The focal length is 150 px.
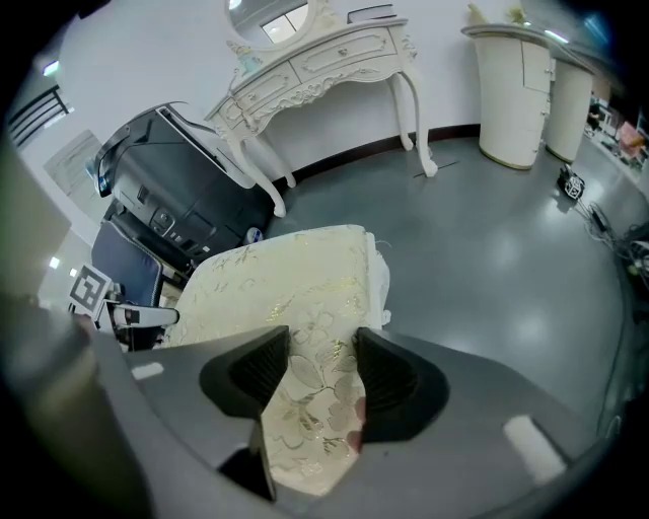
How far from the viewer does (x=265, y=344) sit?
0.068 m

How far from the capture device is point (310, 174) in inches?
47.53

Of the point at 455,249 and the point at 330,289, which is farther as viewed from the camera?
the point at 455,249

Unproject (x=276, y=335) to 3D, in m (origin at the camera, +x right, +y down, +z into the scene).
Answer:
(-0.028, 0.046, 0.079)

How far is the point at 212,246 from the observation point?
0.765 metres

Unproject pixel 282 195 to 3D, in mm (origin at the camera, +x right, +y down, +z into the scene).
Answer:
(-366, -513, 1246)

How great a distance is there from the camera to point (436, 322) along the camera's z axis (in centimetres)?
39.1

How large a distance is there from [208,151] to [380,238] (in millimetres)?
1042

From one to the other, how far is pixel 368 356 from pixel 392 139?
1.301m

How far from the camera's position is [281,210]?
0.995m

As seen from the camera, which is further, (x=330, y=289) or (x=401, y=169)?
(x=401, y=169)

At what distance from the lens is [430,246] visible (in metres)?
0.523

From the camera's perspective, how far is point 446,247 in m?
0.490

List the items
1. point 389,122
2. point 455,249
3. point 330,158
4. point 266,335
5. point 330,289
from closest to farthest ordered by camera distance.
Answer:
point 266,335 → point 330,289 → point 455,249 → point 389,122 → point 330,158

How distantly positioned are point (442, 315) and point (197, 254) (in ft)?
4.186

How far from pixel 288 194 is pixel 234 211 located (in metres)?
0.527

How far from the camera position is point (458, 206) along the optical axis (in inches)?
21.35

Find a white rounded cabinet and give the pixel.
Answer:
(516, 91)
